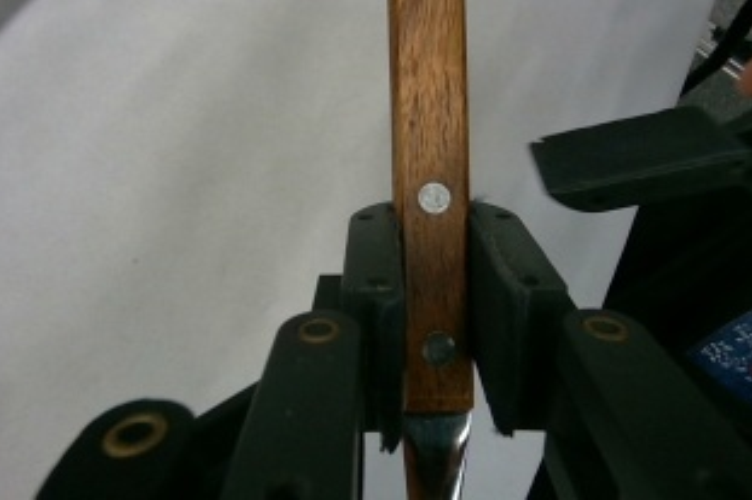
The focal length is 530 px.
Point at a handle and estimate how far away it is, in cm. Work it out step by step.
Location: (426, 138)
Edge pixels: (396, 167), (468, 165)
Size in the image = √((468 − 396)² + (167 − 165)²) = 72 px
Actual size ≈ 1.2 cm
Distance from the camera = focal length × actual size ÷ size in the image = 530 × 1.2 ÷ 72 = 8.8 cm
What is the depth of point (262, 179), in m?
0.169
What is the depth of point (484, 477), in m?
0.167
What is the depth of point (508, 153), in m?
0.196
